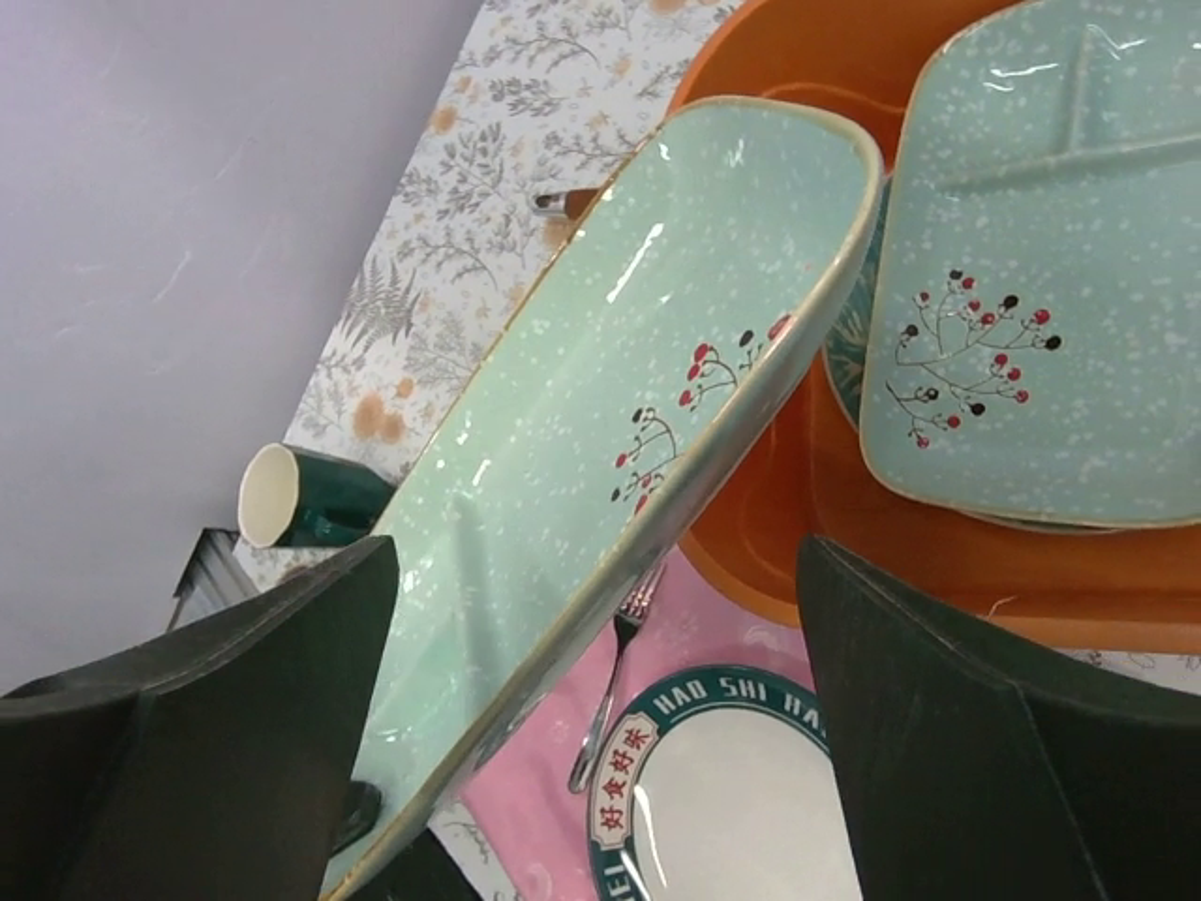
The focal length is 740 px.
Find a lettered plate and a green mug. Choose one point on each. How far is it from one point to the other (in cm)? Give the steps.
Lettered plate: pixel (715, 806), depth ≈ 43.1 cm
Green mug: pixel (303, 498), depth ≈ 55.9 cm
Difference across the image ≈ 34.2 cm
Depth difference = 55.9 - 43.1 = 12.8 cm
Distance = √(difference across the image² + depth difference²) = √(34.2² + 12.8²) = 36.5 cm
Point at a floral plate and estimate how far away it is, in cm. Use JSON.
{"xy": [672, 327], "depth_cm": 18.5}
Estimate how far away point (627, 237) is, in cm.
21.2
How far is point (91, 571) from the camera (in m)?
0.770
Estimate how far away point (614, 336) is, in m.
0.205
